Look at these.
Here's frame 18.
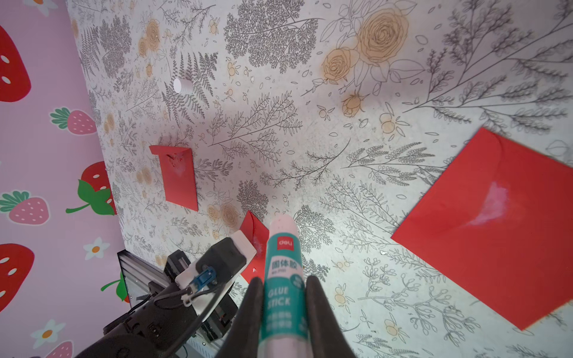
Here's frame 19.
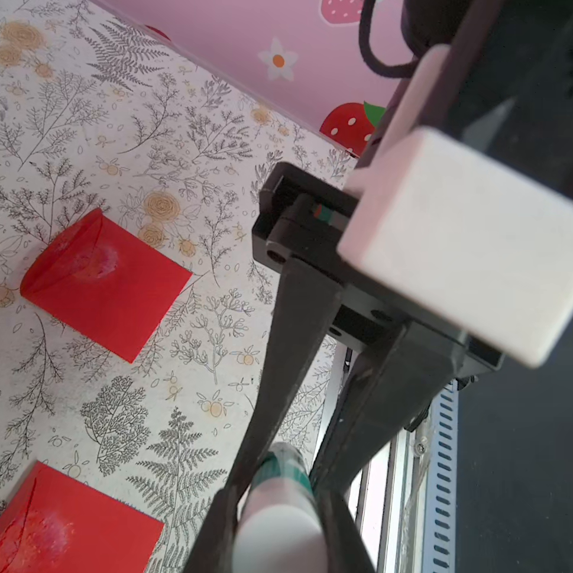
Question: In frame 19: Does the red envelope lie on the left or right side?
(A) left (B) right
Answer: (A)

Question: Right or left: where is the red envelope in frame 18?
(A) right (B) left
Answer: (A)

